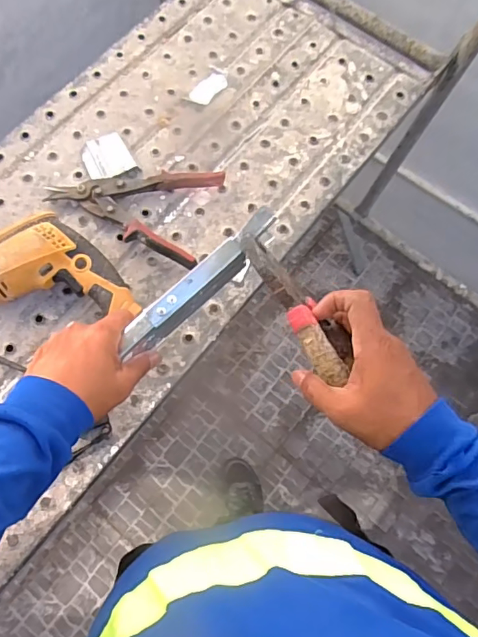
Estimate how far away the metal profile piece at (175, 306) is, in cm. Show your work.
Edges: (119, 354), (241, 249)
Physical size ~ 14.4 cm
Size in pixels = sqrt((241 - 119)**2 + (354 - 249)**2) = 161 px
Focal length ~ 490 px
Depth = focal length * physical size / size in pixels = 490 * 14.4 / 161 = 43.8 cm
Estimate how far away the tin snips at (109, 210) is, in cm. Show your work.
Edges: (44, 200), (224, 172)
Physical size ~ 23.9 cm
Size in pixels = sqrt((224 - 44)**2 + (200 - 172)**2) = 182 px
Depth = focal length * physical size / size in pixels = 490 * 23.9 / 182 = 64.3 cm
